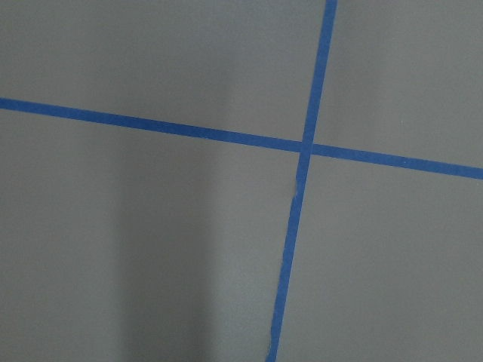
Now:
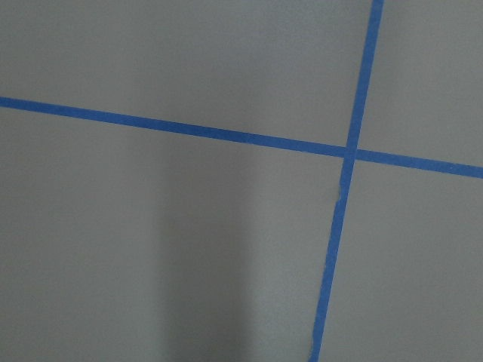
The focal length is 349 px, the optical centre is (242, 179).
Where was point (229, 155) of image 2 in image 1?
[183, 150]
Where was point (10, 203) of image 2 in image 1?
out of view
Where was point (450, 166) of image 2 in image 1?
[404, 160]
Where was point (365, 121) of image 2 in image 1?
[321, 116]
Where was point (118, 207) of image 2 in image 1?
[67, 205]
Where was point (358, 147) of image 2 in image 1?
[314, 142]
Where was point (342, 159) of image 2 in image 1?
[298, 154]
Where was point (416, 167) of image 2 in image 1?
[371, 161]
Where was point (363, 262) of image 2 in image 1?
[320, 257]
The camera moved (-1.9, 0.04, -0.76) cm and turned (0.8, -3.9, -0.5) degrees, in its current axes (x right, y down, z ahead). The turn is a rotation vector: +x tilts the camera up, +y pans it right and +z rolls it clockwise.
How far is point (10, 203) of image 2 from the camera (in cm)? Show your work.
In image 1: out of view, so can't triangulate
Depth by eye ≈ 35.7 cm
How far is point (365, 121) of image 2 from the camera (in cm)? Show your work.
In image 1: (321, 116)
Lens distortion: small
With the camera's turn undone = (321, 116) rotated by (-0.8, 3.9, 0.5) degrees = (347, 121)
Shift in x = 347 − 365 = -18 px
Pixels from centre = 347 − 242 = 105 px
Depth = (focal length × move right − pixels from centre × move ahead) / shift = (349 × (-1.9) − 105 × (-0.76)) / (-18) = (-663.1 − (-79.8)) / (-18) = -583.3 / (-18) = 32.4 cm
